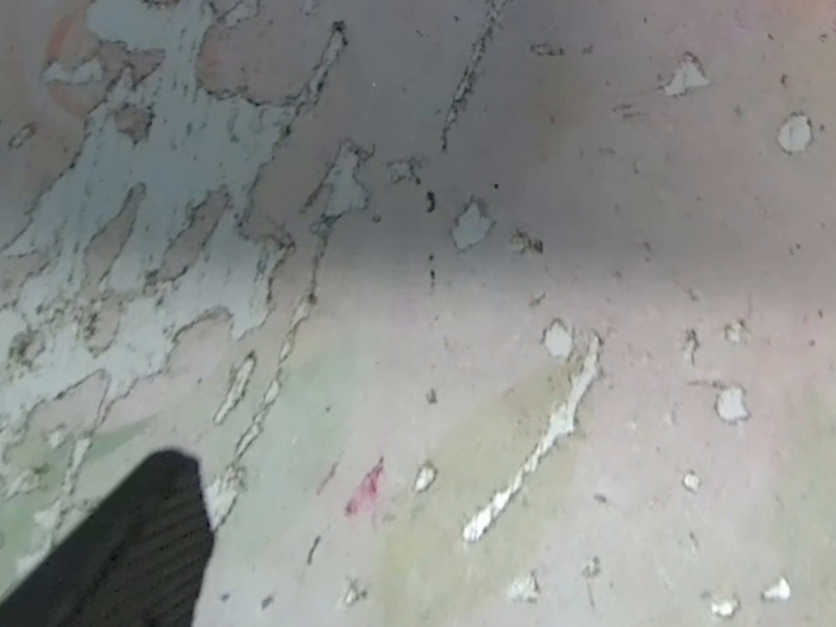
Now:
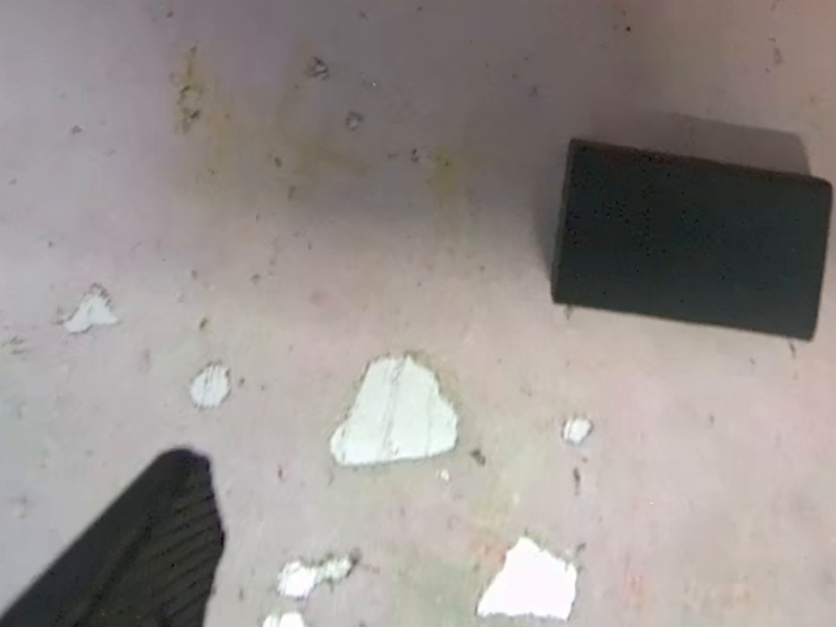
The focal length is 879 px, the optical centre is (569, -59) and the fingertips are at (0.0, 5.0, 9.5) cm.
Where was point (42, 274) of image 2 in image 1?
[641, 47]
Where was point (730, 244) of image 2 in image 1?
out of view
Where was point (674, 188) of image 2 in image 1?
out of view
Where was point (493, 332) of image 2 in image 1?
out of view
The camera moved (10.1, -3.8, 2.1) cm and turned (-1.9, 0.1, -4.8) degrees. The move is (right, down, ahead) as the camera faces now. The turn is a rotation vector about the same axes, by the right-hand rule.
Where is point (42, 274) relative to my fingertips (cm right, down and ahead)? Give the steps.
In image 1: (641, 47)
Lens distortion: small
Without the rotation = (641, 47) rotated by (1.9, -0.1, 4.8) degrees = (631, 23)
Shift in x = 631 - 42 = 589 px
Pixels from centre = 631 - 569 = 62 px
Depth = (focal length · move right - pixels from centre · move ahead) / shift = (879 · 10.1 - 62 · 2.1) / 589 = (8877.9 - 130.2) / 589 = 8747.7 / 589 = 14.9 cm
Right of the camera ≈ -8.9 cm
Down from the camera ≈ 5.3 cm
From the fingertips = (right, down, depth) - fingertips = (-8.9, 5.3, 14.9) - (0.0, 5.0, 9.5) = (-8.9, 0.3, 5.4) cm
Between the fingers? no
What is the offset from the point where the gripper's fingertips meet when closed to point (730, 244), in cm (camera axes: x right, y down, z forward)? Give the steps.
In image 1: out of view, so can't triangulate
Depth ≈ 14.5 cm
Right of the camera ≈ 2.7 cm
Down from the camera ≈ 4.7 cm
From the fingertips = (right, down, depth) - fingertips = (2.7, 4.7, 14.5) - (0.0, 5.0, 9.5) = (2.7, -0.3, 5.0) cm
Between the fingers? no
